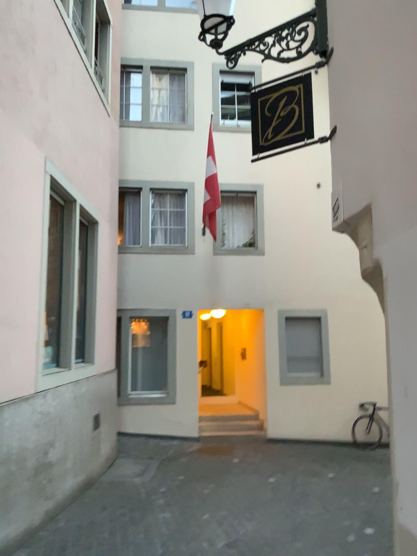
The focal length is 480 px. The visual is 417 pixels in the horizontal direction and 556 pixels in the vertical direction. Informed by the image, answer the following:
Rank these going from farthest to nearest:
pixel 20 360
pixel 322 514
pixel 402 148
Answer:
pixel 322 514, pixel 20 360, pixel 402 148

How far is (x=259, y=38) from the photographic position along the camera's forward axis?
371 centimetres

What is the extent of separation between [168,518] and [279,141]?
359cm

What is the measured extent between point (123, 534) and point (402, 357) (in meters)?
3.22

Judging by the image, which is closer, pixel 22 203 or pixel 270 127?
pixel 270 127

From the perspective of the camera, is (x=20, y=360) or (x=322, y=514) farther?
(x=322, y=514)

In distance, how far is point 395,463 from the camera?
2121 mm

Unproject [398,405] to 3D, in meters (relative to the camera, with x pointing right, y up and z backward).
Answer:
(0.84, -0.56, -2.12)

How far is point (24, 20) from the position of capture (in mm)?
4252

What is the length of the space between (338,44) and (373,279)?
5.08 ft

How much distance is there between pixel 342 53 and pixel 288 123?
2.07 feet

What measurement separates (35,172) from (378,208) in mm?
3277

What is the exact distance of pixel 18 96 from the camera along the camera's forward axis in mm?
4102

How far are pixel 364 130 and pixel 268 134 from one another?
3.62ft

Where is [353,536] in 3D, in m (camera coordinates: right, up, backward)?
(1.30, -2.32, -4.28)

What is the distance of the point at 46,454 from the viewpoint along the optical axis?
181 inches

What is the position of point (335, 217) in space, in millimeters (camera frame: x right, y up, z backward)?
(796, 382, -2974)

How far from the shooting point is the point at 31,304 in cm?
419

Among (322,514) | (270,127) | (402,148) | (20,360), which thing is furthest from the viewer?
(322,514)

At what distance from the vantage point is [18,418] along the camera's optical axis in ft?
13.3

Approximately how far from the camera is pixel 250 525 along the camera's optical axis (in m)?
4.46

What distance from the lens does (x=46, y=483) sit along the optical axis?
453 cm
